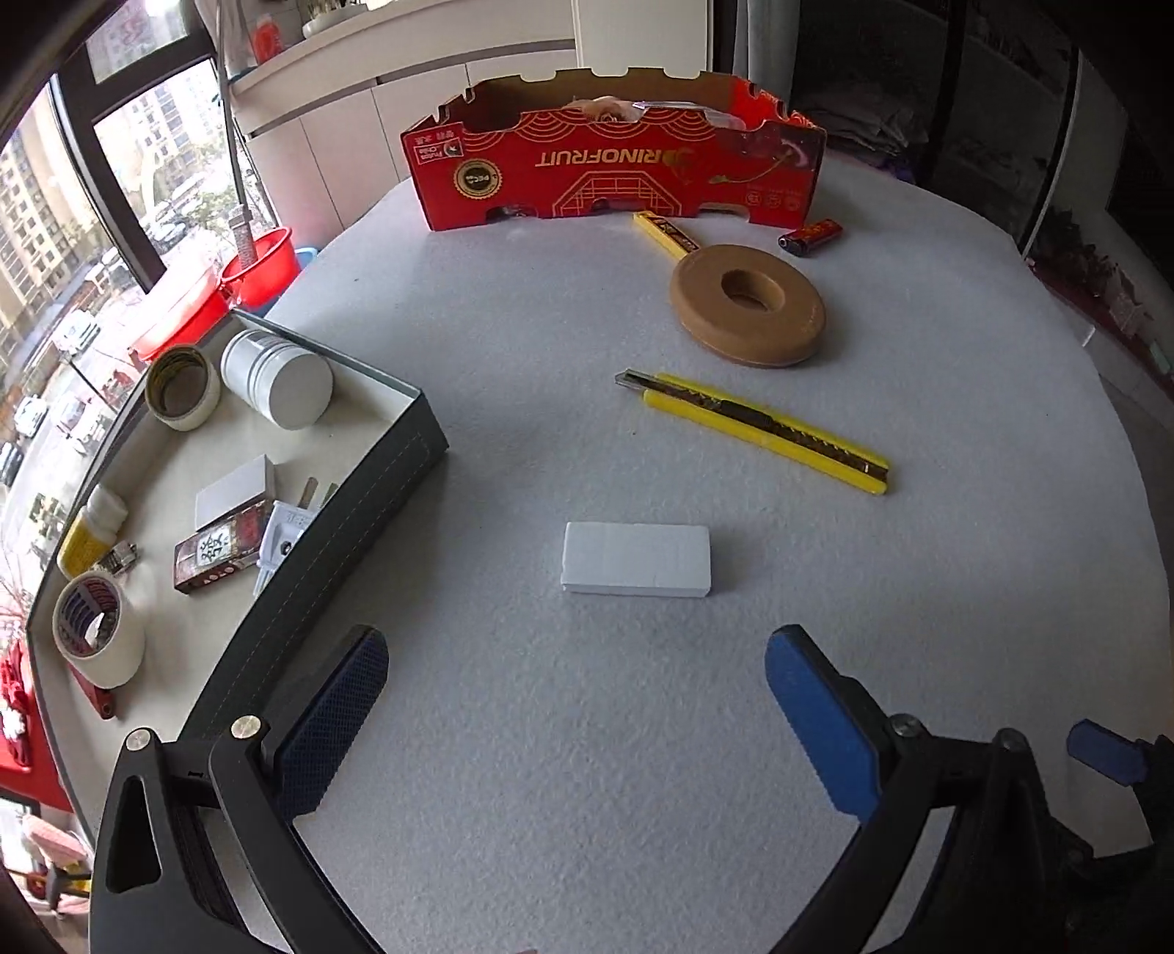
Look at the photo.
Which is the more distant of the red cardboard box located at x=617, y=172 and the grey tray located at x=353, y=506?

The red cardboard box

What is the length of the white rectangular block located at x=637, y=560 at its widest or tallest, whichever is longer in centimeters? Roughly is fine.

5 cm

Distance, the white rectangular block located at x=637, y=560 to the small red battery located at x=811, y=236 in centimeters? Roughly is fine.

27 cm

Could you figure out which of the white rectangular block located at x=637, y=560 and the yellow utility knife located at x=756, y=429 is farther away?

The yellow utility knife

